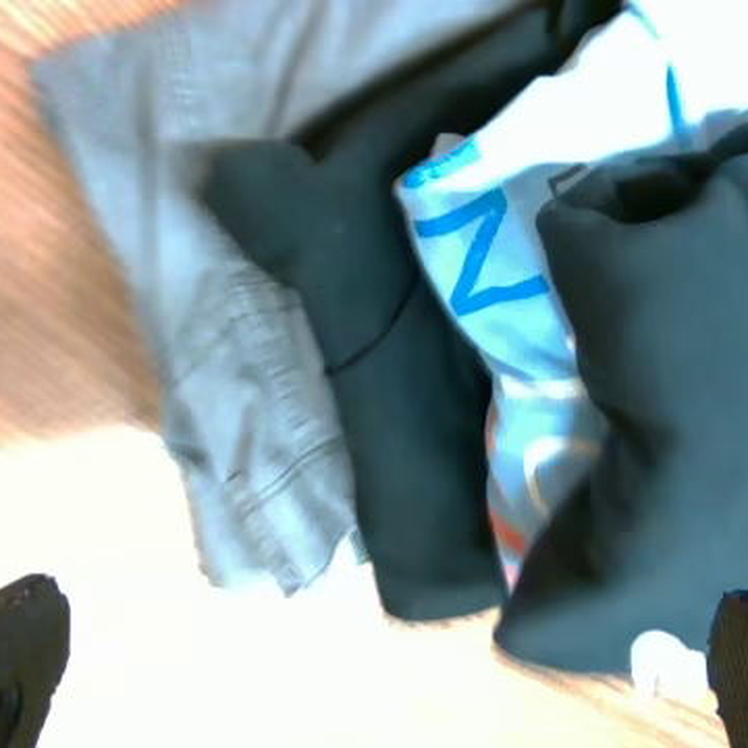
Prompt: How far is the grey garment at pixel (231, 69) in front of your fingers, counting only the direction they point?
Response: 20 centimetres

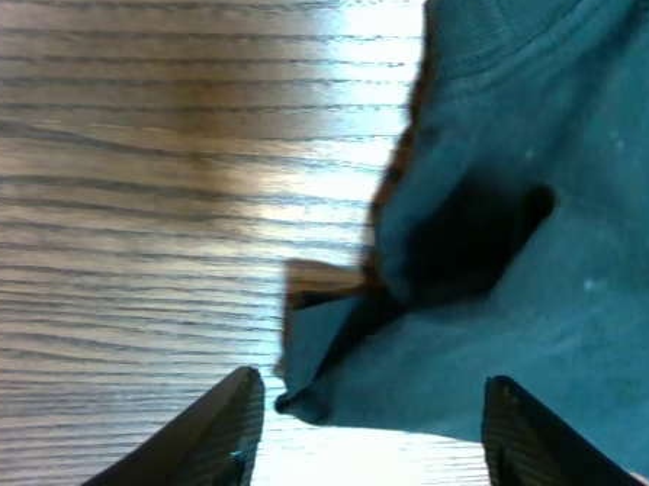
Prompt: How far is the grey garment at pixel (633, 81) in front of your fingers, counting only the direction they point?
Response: 6 centimetres

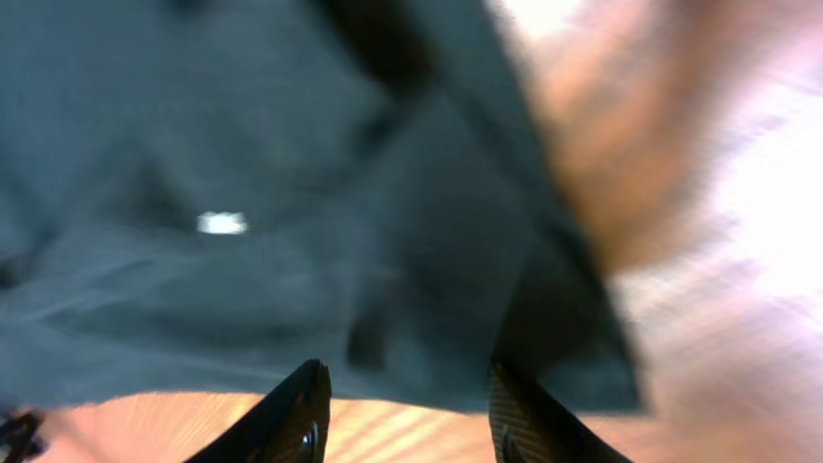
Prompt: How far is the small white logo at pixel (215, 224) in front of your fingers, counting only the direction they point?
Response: 5 centimetres

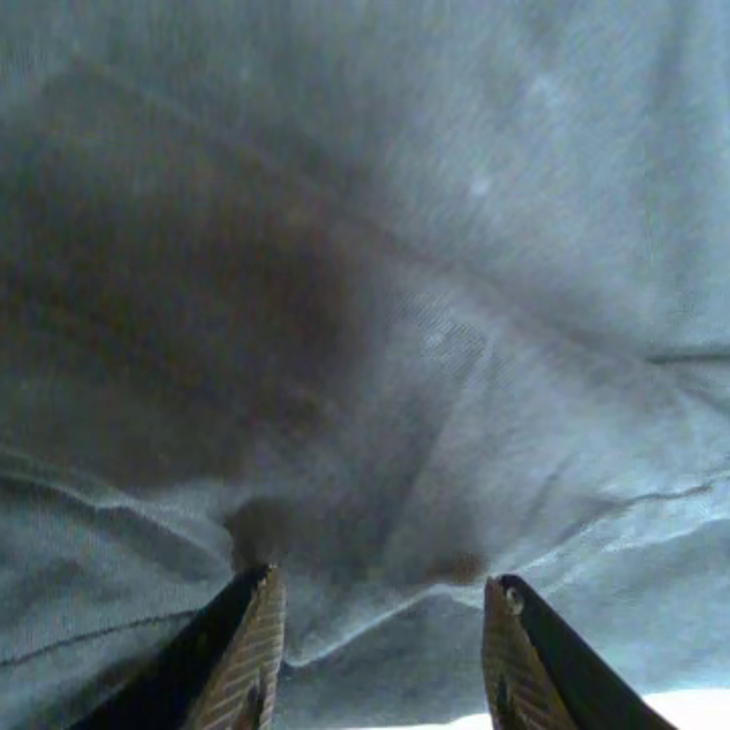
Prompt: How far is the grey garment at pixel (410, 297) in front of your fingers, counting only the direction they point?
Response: 4 centimetres

